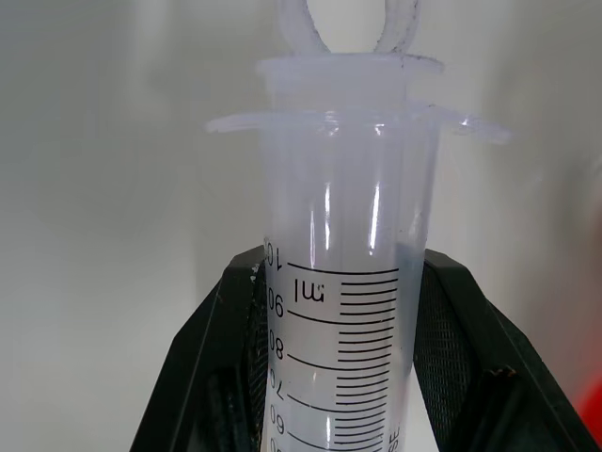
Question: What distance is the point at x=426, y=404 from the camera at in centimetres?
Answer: 8.1

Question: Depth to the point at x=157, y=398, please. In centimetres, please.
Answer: 5.9

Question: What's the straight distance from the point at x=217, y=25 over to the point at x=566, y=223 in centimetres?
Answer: 14.7

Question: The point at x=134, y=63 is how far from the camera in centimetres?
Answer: 11.4

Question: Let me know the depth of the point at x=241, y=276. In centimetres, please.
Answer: 8.0

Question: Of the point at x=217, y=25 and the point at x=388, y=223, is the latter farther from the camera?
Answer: No.

